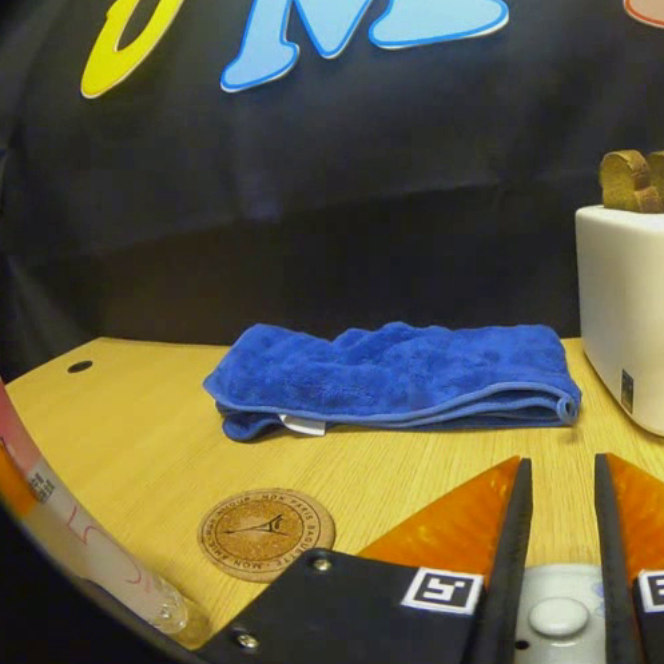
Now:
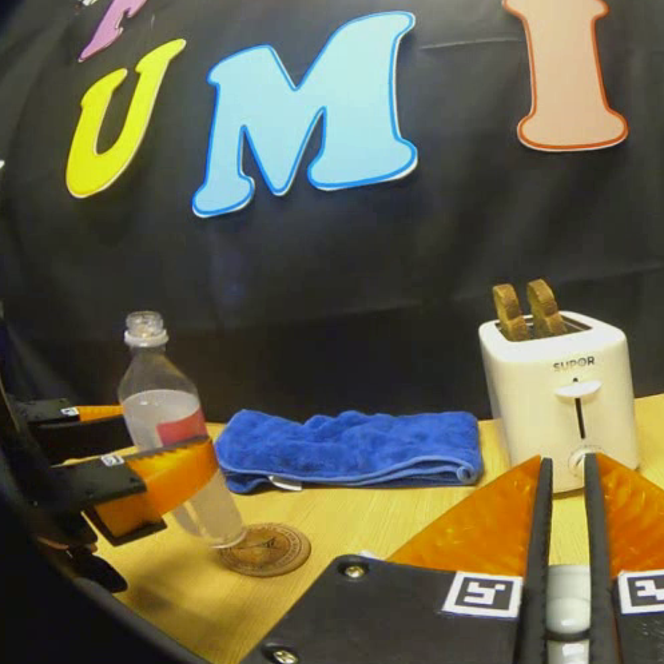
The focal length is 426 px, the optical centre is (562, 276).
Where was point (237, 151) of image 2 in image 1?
[281, 20]
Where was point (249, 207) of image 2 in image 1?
[290, 75]
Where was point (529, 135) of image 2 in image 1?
[636, 8]
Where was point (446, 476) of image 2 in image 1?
[535, 412]
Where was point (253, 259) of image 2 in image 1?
[288, 135]
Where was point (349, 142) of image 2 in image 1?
[423, 0]
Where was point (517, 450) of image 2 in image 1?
[648, 371]
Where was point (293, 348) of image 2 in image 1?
[328, 243]
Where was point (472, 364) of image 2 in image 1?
[562, 263]
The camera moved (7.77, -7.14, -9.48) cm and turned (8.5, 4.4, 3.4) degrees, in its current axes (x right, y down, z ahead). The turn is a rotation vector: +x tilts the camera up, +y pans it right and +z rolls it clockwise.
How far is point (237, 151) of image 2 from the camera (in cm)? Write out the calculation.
Same point in image 1: (281, 20)
Lens distortion: too large to triangulate
Depth ≈ 43.4 cm
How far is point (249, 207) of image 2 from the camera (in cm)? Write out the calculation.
Same point in image 1: (290, 75)
Lens distortion: too large to triangulate
Depth ≈ 44.2 cm
